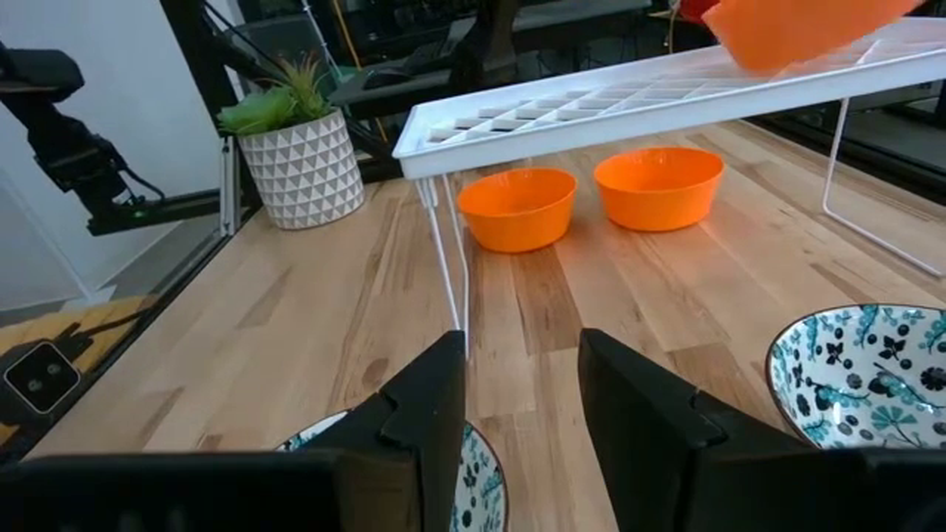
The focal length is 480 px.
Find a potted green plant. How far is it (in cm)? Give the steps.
Location: (284, 123)
Edge pixels: (266, 90), (331, 221)
Size in the image = √((331 - 266)² + (221 - 90)²) = 146 px
True size ≈ 17.9 cm
Depth = focal length × true size / size in the image = 480 × 17.9 / 146 = 58.8 cm
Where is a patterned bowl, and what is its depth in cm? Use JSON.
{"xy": [855, 364], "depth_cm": 23.3}
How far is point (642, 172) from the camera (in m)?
0.502
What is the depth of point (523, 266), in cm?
43.7
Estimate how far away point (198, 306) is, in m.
0.487
